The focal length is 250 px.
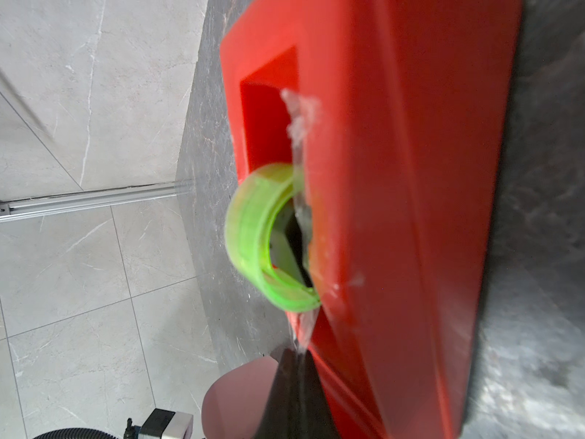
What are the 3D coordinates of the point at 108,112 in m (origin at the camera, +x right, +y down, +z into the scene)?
(-0.307, -0.168, 0.420)

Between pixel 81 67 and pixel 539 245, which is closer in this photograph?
pixel 539 245

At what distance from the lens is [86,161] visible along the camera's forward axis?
54.9 centimetres

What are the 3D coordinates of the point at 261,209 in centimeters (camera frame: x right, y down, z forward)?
(-0.8, -0.2, 6.1)

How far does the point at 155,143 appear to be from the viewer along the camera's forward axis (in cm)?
55.9

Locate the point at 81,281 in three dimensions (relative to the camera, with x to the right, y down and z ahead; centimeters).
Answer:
(-57.6, 15.8, 68.8)

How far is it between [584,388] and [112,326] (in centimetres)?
89.2

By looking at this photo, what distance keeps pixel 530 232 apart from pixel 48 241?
93.7 cm

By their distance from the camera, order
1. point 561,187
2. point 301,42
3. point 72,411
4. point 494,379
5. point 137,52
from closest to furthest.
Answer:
point 301,42
point 561,187
point 494,379
point 137,52
point 72,411

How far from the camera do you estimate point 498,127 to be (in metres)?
0.067

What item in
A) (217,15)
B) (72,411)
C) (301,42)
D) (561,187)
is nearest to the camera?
(301,42)

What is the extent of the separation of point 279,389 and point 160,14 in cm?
37.4

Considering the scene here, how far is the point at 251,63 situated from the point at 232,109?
0.019 meters

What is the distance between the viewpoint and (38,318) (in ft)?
2.086

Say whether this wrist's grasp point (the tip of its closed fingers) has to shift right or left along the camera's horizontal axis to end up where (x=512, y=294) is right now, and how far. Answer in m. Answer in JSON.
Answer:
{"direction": "right", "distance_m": 0.072}

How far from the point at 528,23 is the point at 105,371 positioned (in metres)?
0.939

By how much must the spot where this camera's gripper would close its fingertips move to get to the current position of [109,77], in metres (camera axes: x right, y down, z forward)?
(-0.258, -0.238, 0.257)

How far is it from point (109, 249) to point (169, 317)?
0.255 meters

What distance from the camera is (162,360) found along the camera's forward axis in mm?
739

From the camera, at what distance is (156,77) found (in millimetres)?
376

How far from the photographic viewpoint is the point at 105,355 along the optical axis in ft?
2.234

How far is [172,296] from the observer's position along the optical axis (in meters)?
0.780

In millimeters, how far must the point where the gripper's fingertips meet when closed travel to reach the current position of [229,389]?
213

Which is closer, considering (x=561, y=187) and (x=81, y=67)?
(x=561, y=187)

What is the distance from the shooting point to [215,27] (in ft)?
0.809

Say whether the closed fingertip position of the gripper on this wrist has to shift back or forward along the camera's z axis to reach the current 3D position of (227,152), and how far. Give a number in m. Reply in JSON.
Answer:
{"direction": "forward", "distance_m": 0.197}

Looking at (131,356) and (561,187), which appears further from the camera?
(131,356)
